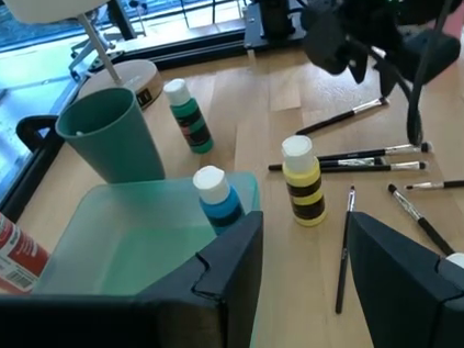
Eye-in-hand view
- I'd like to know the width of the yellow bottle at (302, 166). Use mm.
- about 31 mm
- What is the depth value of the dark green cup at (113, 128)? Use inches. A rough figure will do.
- about 14 in
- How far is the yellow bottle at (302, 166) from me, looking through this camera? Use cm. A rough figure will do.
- about 31 cm
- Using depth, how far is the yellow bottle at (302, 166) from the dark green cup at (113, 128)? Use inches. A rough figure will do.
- about 8 in
